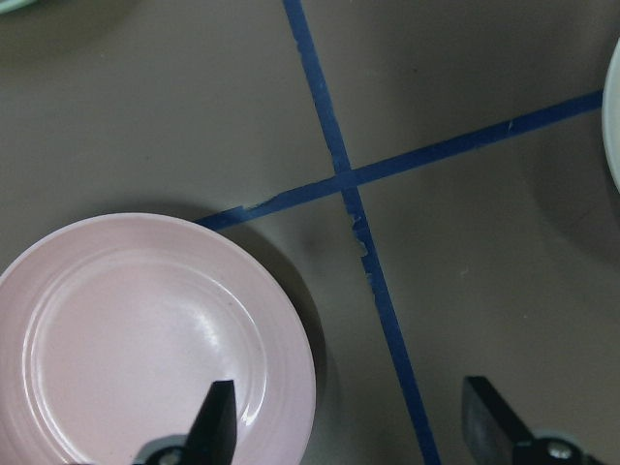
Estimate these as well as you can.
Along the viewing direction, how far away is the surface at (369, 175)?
Approximately 0.259 m.
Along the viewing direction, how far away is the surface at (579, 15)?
Approximately 0.249 m.
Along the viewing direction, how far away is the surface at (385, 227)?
Approximately 0.261 m.
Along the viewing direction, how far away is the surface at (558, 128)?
Approximately 0.254 m.
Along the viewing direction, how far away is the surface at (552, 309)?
Approximately 0.263 m.
